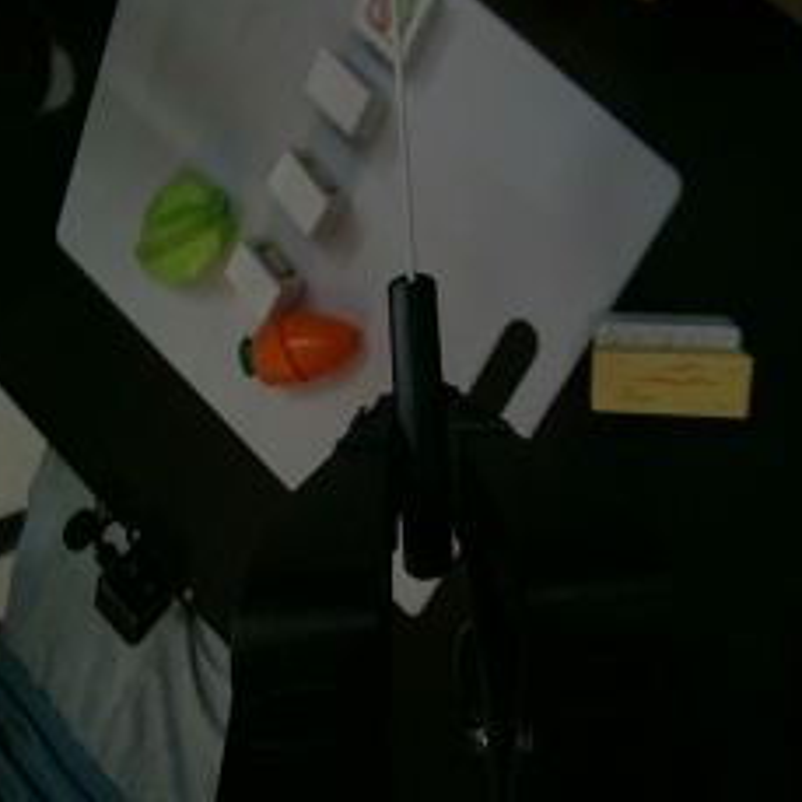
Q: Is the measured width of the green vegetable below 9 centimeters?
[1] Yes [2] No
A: [1]
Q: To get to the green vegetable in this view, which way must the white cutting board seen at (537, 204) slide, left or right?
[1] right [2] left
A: [2]
